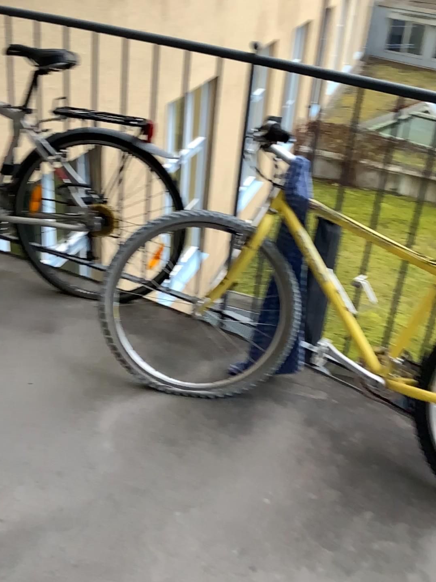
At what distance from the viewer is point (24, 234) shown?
9.06 feet

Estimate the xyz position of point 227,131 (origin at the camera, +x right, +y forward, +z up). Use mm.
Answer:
(33, 2211, 556)

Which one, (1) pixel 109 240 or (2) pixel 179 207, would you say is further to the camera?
(1) pixel 109 240

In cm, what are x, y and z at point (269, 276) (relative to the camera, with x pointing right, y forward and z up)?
(17, 207, 5)

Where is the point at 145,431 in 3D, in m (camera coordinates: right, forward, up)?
(-0.22, 1.98, -0.42)

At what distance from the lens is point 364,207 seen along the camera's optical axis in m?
1.85

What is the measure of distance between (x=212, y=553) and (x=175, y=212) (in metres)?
0.98

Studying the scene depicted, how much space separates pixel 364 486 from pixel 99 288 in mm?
1011

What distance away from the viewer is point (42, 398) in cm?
207

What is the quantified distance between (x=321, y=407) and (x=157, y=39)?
135cm

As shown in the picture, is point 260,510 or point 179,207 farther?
point 179,207

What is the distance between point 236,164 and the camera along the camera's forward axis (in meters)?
2.19

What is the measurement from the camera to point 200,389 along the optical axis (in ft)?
6.95

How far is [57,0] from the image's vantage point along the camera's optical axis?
4.60 metres

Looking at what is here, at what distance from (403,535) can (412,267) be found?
709 mm

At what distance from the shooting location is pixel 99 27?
2.24m

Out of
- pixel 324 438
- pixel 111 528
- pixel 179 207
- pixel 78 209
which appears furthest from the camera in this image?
pixel 78 209

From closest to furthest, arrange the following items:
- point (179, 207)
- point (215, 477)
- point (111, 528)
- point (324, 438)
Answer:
point (111, 528), point (215, 477), point (324, 438), point (179, 207)

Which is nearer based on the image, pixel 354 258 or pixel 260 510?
pixel 260 510

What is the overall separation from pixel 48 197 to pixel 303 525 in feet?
4.95

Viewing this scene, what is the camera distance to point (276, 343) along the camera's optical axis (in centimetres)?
216

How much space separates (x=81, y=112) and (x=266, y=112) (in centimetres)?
74

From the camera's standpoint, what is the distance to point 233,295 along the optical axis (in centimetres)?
208
